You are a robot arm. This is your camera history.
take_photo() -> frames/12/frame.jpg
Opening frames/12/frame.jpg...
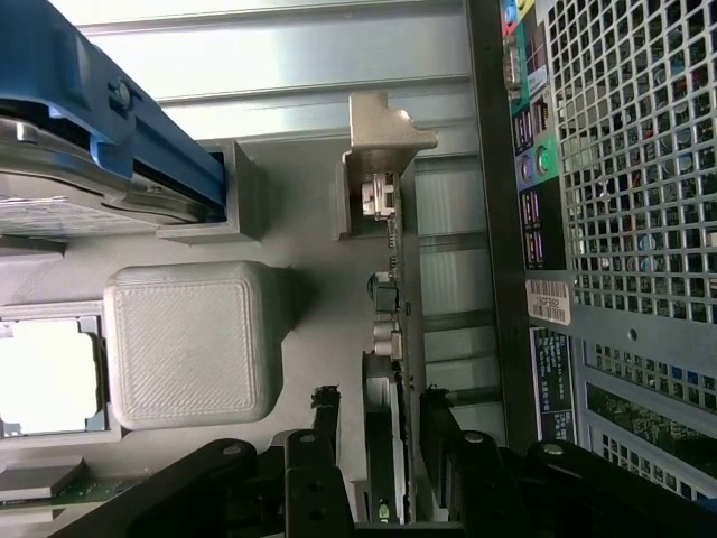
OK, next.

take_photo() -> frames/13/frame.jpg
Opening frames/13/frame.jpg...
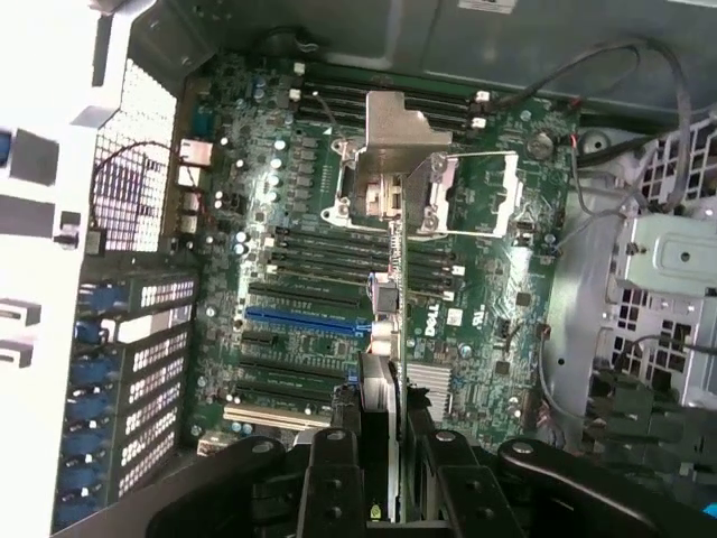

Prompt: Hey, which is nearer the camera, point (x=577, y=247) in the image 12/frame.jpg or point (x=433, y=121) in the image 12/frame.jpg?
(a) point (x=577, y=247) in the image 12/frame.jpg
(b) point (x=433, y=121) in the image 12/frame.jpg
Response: a

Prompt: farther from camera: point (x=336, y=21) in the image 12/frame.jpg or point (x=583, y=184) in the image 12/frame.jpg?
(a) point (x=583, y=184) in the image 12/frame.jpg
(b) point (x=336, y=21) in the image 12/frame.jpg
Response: b

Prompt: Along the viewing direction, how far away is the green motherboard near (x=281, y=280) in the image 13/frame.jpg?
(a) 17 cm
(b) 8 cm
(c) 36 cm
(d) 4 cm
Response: c

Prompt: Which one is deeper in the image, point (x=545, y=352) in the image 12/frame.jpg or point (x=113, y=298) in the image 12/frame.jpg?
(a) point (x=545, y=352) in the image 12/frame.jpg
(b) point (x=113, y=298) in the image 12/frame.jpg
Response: a

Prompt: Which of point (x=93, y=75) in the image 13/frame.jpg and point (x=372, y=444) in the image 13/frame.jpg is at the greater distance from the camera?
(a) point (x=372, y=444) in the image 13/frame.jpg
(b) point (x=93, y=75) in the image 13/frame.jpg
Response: b

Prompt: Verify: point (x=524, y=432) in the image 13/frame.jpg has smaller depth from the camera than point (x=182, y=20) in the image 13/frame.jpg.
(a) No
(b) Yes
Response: a

